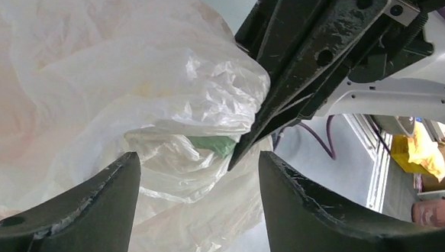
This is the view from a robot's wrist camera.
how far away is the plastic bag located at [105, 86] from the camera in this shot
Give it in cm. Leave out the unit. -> 16.6
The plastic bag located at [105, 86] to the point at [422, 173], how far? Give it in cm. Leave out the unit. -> 352.0
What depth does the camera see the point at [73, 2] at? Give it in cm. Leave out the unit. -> 19.4
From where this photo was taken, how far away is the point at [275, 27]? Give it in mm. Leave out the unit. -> 182
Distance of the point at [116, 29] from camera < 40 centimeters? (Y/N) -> Y
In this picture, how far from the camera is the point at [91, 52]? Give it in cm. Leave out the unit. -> 17.3
